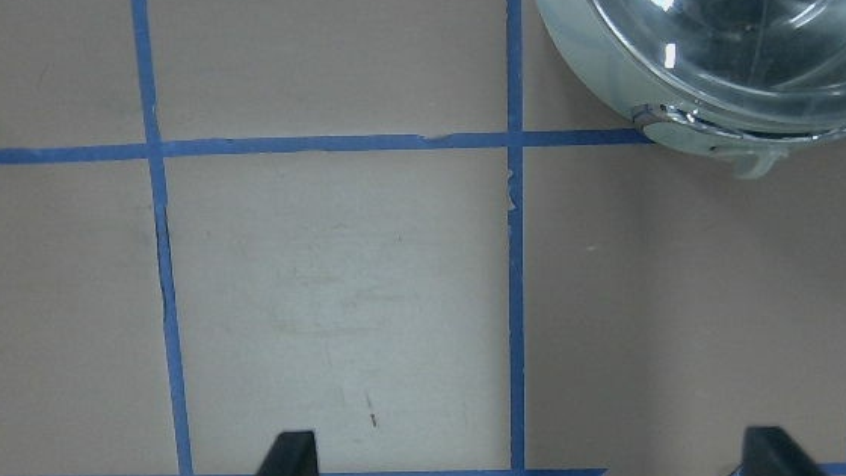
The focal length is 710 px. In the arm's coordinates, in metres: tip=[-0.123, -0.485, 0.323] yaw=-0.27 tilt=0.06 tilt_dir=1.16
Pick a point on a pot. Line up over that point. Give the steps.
Pot: at (739, 23)
Spot straight below the gripper: (502, 263)
Error right in the picture ≈ 0.138 m
Error up in the picture ≈ 0.144 m
Picture right, in the arm's axes = (cos(yaw), sin(yaw)) = (cos(-0.27), sin(-0.27)) = (0.964, -0.267)
Picture up, in the arm's axes = (-sin(yaw), cos(yaw)) = (0.267, 0.964)
Move = error right × picture right + error up × picture up = 0.138 × (0.964, -0.267) + 0.144 × (0.267, 0.964) = (0.171, 0.102) m
New position = tip + move = (-0.123, -0.485) + (0.171, 0.102) = (0.048, -0.383) m
Distance to move = √(0.171² + 0.102²) = 0.199 m
Lined up before moving (within 0.02 m)? 0.199 ≥ 0.02, so no
